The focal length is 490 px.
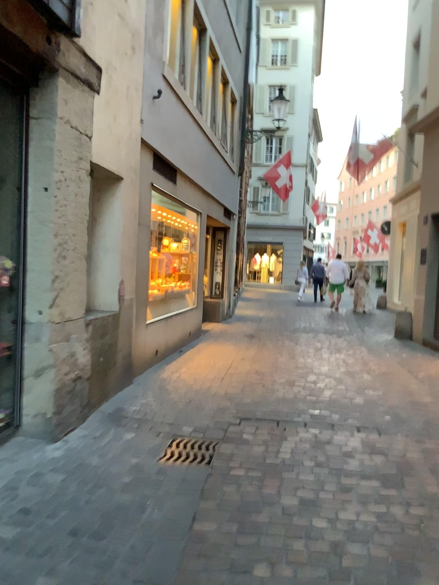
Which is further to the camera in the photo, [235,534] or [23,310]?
[23,310]

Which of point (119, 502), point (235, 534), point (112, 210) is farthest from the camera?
point (112, 210)

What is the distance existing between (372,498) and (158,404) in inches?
87.9

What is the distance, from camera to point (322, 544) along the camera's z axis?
7.73ft

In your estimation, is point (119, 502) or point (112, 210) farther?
point (112, 210)

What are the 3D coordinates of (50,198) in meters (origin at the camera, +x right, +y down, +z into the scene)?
(-1.15, -0.60, 3.35)

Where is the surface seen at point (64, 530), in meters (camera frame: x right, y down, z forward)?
(-0.74, 1.17, 2.35)

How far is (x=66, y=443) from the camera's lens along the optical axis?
340cm

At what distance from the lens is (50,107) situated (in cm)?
331

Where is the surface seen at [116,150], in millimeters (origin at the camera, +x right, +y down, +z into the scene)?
(-925, -1227, 4438)

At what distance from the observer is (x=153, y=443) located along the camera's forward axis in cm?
360

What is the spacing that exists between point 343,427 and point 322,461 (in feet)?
2.71

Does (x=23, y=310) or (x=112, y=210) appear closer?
(x=23, y=310)

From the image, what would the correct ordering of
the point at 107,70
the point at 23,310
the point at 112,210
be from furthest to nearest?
1. the point at 112,210
2. the point at 107,70
3. the point at 23,310

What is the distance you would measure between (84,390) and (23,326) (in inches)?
28.7

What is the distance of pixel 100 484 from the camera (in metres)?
2.86

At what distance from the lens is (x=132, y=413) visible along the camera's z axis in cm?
422

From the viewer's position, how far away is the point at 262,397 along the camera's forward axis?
499 cm

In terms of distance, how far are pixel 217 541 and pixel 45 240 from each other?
2198 millimetres

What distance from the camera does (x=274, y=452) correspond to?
3.54m

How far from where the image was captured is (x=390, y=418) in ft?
14.7

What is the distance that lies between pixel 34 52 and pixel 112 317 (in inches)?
91.0

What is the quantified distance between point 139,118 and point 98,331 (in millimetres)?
2091
